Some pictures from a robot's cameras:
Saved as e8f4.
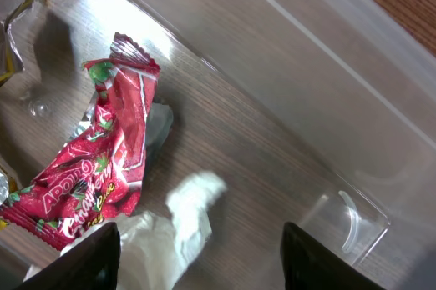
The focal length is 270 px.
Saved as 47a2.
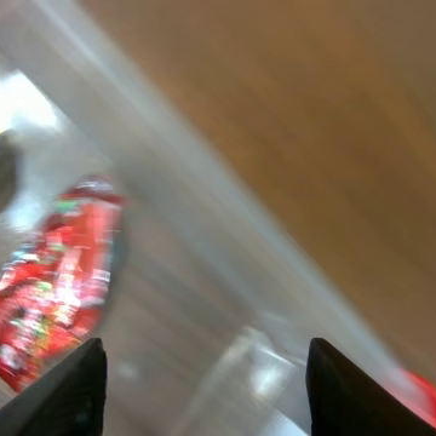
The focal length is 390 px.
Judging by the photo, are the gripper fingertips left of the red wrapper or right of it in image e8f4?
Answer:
Right
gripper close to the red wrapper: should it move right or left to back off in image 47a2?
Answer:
Right
